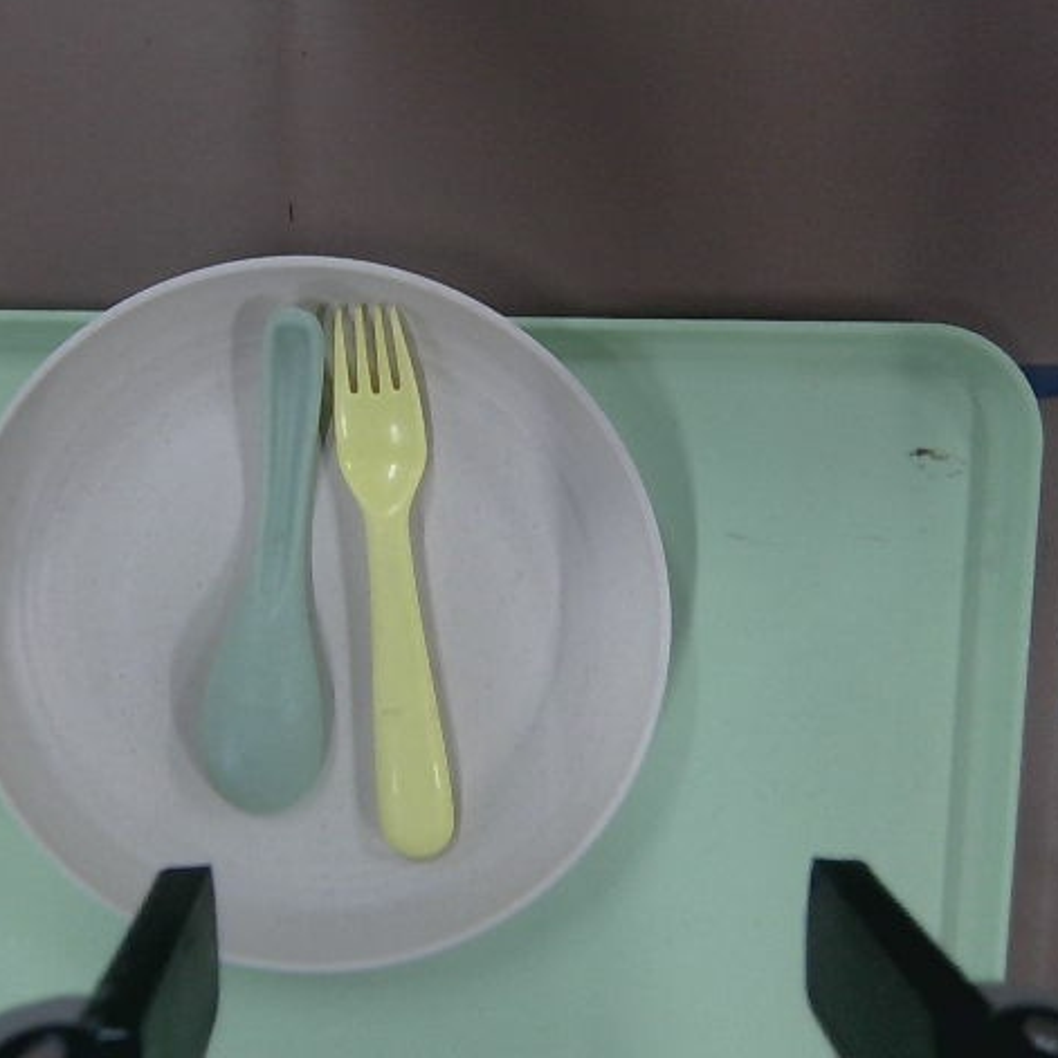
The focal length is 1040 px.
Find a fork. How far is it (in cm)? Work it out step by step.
Location: (382, 445)
Opposite edges: (370, 307), (413, 856)
Size in the image = sqrt((413 - 370)^2 + (856 - 307)^2) = 551 px
True size: about 16.3 cm
Distance = focal length * true size / size in the image = 1040 * 16.3 / 551 = 30.8 cm
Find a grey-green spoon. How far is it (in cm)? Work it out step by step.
Location: (261, 719)
Opposite edges: (257, 812), (296, 308)
Size in the image = sqrt((296 - 257)^2 + (812 - 308)^2) = 506 px
True size: about 15.2 cm
Distance = focal length * true size / size in the image = 1040 * 15.2 / 506 = 31.2 cm
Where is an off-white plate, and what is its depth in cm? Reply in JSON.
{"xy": [113, 497], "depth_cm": 30.3}
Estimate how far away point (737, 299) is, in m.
0.311
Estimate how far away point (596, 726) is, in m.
0.309
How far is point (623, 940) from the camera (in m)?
0.325
